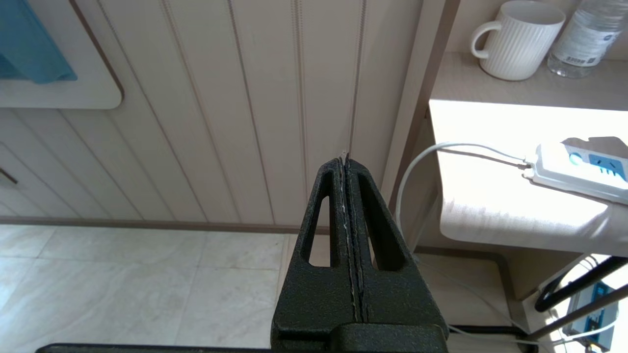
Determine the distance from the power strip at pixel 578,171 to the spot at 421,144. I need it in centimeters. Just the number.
19.4
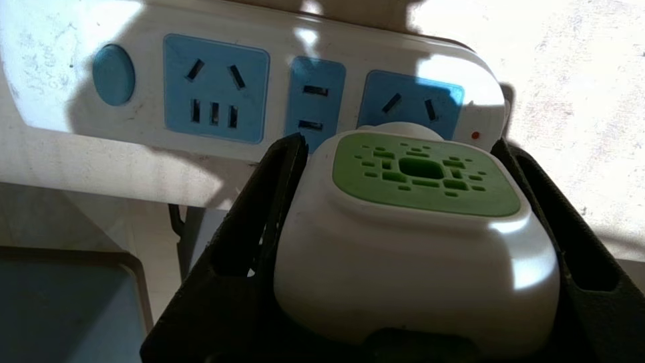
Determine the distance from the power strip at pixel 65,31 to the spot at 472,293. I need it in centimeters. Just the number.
13.3
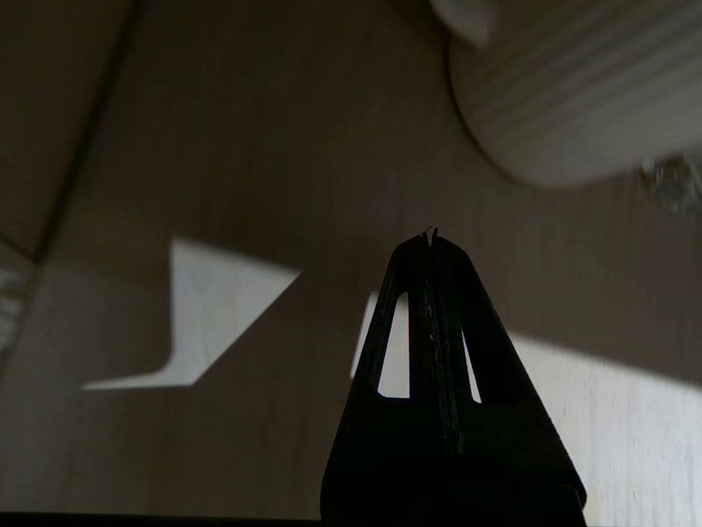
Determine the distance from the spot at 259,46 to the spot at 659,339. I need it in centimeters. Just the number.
23.0
